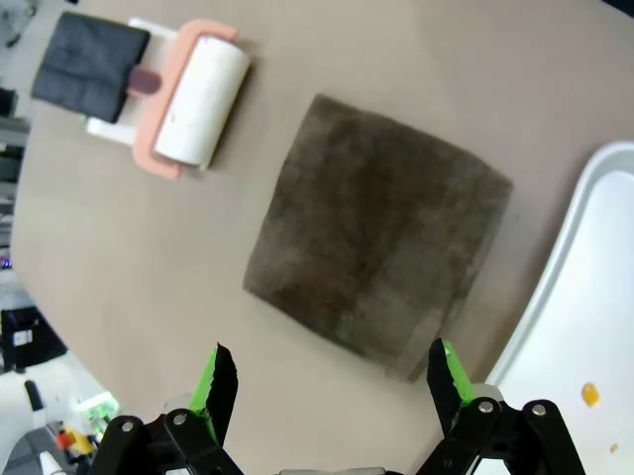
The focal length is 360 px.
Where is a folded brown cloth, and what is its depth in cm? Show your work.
Position in the image: (376, 232)
Edge pixels: (327, 339), (419, 130)
Span in the image = sqrt((419 - 327)^2 + (339 - 130)^2) = 228 px
Actual span: about 16.3 cm
Distance from the camera = focal length * actual span / span in the image = 360 * 16.3 / 228 = 25.7 cm
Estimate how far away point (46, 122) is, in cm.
46.1
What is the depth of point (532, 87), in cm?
21.2
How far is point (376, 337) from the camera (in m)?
0.248
